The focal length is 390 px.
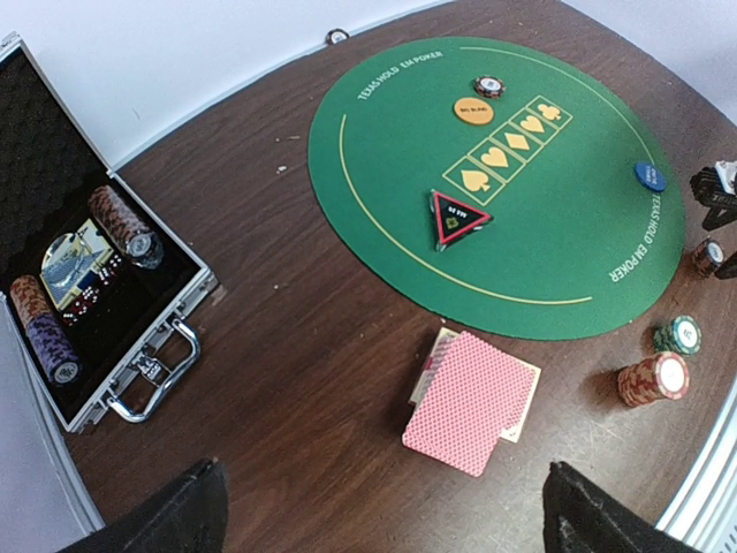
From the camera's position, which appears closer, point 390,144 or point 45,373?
point 45,373

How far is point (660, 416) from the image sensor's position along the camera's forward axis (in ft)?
0.953

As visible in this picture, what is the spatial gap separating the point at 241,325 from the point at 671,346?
16.02 inches

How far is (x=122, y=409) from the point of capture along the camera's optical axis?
274mm

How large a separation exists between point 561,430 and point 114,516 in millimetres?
407

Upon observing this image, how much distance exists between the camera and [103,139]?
39.5 cm

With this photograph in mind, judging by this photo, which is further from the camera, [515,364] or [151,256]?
[151,256]

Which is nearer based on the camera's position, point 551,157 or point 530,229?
point 530,229

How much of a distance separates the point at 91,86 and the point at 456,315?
0.489 meters

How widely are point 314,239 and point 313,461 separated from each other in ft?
0.662

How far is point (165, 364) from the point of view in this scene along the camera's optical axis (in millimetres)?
313

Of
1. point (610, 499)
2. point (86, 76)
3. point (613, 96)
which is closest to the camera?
point (610, 499)

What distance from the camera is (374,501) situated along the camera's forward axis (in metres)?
0.271

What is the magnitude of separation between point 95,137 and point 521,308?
0.541 metres

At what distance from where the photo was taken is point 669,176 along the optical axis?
41.0 centimetres

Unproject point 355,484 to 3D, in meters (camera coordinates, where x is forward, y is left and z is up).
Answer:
(0.277, 0.018, -0.154)

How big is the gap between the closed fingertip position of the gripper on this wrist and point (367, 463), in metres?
0.209

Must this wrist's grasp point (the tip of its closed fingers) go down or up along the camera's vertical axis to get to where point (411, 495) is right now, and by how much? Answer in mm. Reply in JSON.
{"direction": "down", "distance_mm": 110}

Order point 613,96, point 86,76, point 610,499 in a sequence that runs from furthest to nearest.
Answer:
point 613,96 > point 86,76 > point 610,499

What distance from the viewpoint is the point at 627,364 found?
31.3 cm

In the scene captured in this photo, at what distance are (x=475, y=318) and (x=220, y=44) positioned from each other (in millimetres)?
473

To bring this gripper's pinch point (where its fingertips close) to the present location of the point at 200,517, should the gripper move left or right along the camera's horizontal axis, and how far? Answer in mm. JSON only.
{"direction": "left", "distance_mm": 46}

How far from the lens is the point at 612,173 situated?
40.5 cm

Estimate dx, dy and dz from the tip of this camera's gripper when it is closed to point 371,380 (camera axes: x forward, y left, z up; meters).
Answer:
(0.219, 0.007, -0.023)

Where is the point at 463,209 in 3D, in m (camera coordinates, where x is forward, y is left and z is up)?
(0.366, -0.083, 0.077)

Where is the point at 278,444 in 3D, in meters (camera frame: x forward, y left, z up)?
(0.290, 0.081, -0.126)

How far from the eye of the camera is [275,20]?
17.71 inches
